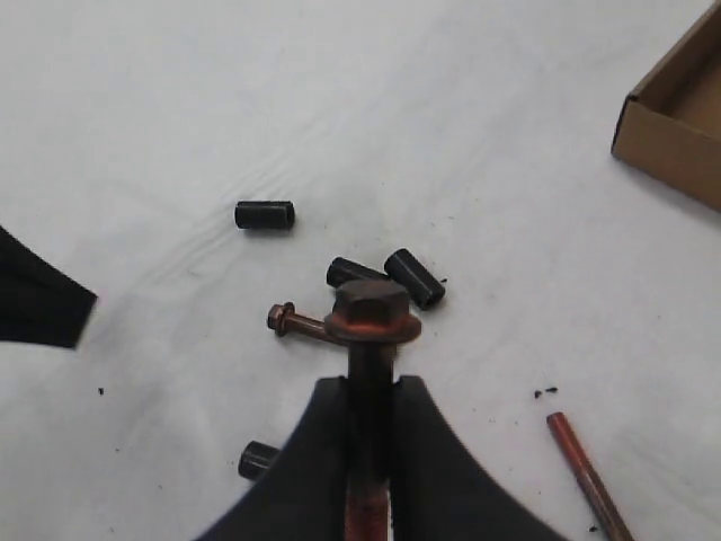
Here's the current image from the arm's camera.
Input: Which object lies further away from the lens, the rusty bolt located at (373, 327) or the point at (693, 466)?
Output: The point at (693, 466), I'd say.
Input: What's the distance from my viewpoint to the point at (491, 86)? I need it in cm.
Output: I'd say 35.8 cm.
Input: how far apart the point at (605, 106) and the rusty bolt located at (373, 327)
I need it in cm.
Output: I get 29.1 cm.
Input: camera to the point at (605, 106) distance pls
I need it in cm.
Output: Close to 33.7 cm.
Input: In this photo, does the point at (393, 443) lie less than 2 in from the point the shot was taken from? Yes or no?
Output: no
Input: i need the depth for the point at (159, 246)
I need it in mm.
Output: I'd estimate 348 mm.
